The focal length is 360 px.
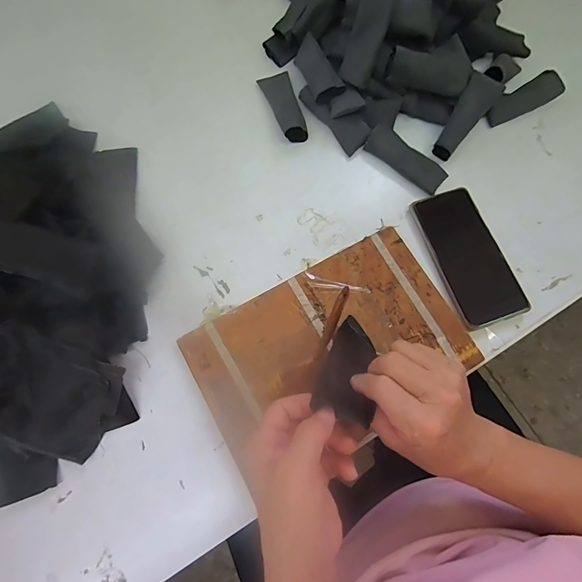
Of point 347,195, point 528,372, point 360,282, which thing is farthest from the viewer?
point 528,372

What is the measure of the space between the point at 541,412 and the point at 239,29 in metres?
1.273

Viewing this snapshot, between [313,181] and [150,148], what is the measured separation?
0.208 m

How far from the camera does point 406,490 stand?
0.359 meters

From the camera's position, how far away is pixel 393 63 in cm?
41.9

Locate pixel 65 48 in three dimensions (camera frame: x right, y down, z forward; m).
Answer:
(-0.327, -0.352, 0.516)

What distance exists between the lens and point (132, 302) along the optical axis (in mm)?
384

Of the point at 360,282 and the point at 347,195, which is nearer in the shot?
the point at 360,282

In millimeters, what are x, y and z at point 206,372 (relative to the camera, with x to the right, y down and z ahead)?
(-87, 83, 366)

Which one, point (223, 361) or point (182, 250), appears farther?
point (182, 250)

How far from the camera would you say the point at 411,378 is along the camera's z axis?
0.783ft

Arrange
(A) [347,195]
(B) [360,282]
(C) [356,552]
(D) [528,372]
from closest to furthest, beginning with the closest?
(C) [356,552] → (B) [360,282] → (A) [347,195] → (D) [528,372]

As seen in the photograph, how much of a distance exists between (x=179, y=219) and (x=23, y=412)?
0.251 meters

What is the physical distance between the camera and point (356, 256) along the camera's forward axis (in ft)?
1.324

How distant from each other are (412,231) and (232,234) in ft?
0.705

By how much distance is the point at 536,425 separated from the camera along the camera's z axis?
1.082m

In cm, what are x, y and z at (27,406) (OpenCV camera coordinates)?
(-25.5, 11.2, 34.4)

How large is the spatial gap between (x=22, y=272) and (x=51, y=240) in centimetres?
4.5

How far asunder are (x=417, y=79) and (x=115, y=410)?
505mm

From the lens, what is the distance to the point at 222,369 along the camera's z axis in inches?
14.45

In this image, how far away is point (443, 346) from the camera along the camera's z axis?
0.377 m

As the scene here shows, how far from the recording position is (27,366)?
340 millimetres

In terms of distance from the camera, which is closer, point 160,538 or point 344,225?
point 160,538
